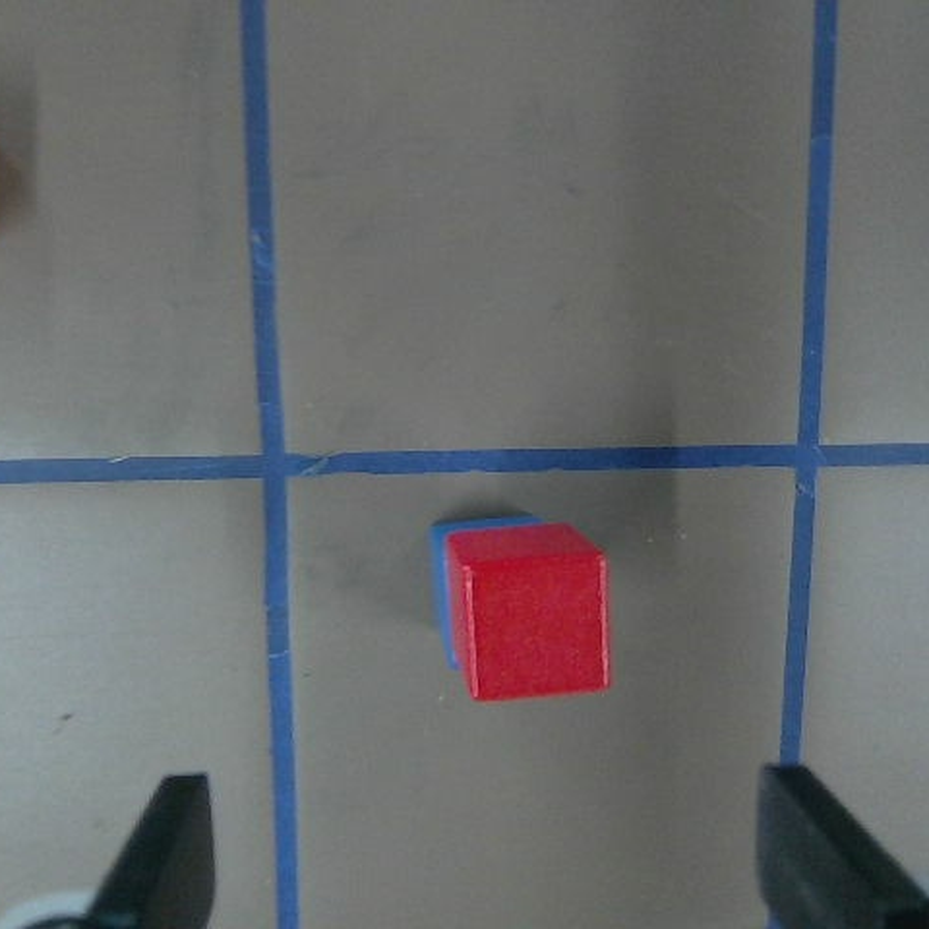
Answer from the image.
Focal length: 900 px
Measure the gap from the fingertips to the red block at (529, 610). In millimeters, please. Leave out the unit. -> 144
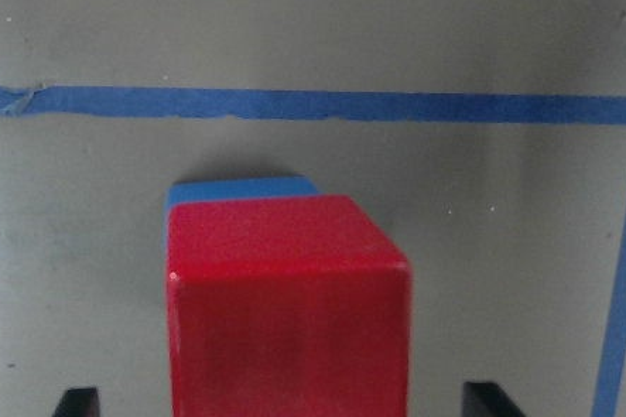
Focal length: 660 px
Measure the gap from the fingertips to the red block at (284, 338). In millimeters, please. Leave out the unit. -> 33
